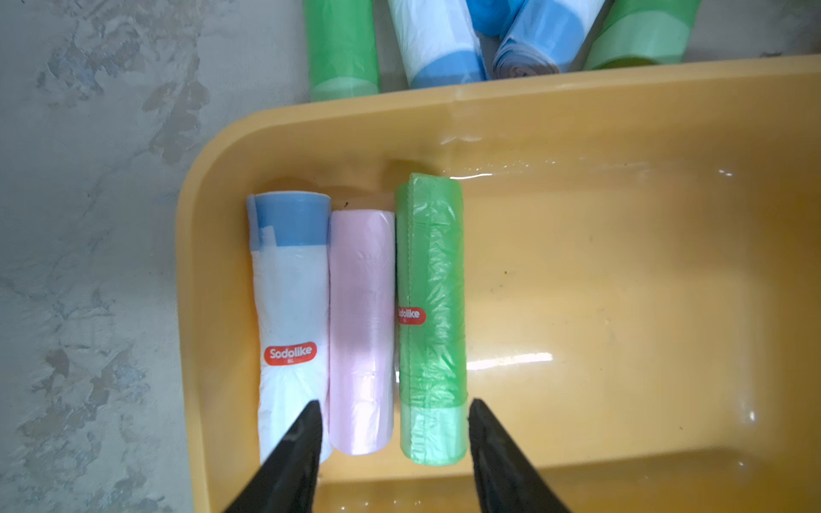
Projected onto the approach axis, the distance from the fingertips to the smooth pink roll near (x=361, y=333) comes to 63 millimetres.
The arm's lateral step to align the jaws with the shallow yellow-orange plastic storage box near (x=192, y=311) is 93 millimetres left.
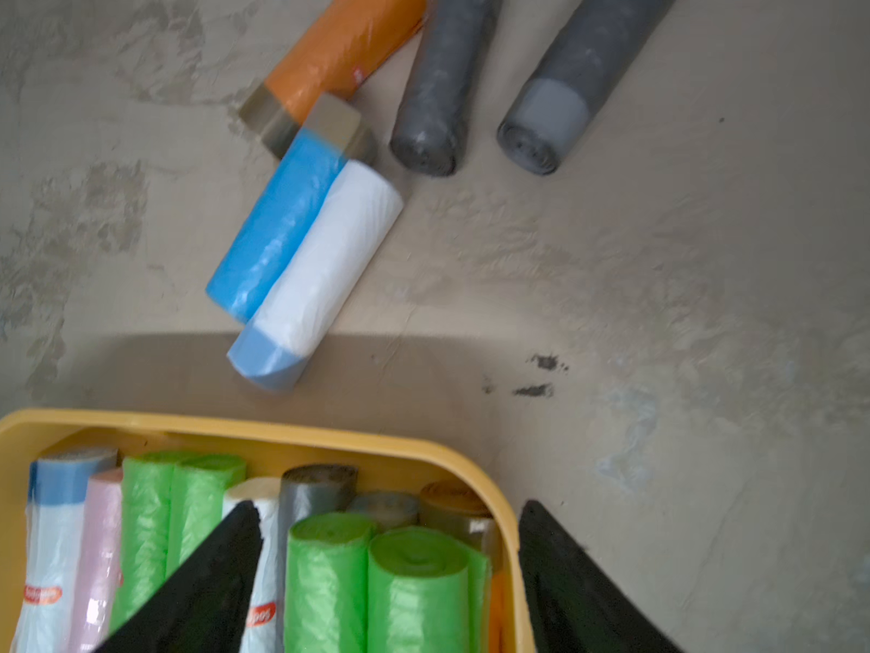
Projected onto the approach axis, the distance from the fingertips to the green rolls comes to 30 millimetres.
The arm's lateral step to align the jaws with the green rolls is 11 millimetres right.
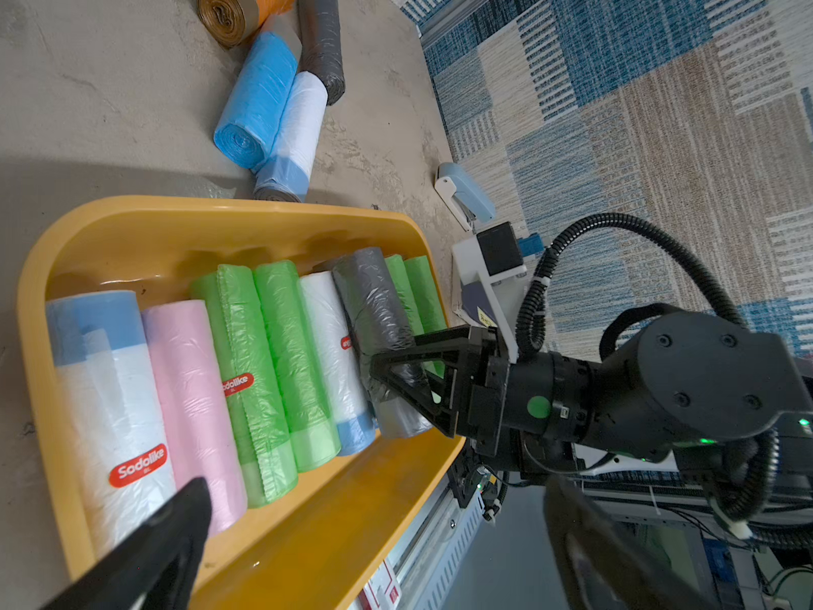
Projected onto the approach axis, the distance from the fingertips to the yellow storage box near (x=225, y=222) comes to 150 millimetres.
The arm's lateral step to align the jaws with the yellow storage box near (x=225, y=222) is 98 millimetres left.
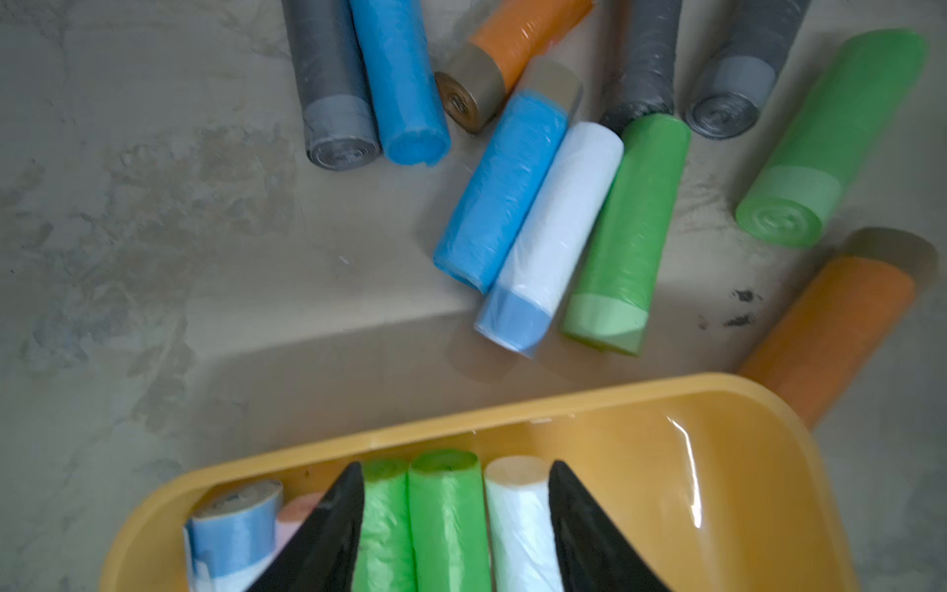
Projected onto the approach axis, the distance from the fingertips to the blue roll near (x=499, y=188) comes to 151 millimetres.
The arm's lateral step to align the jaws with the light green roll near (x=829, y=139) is 244 millimetres right.
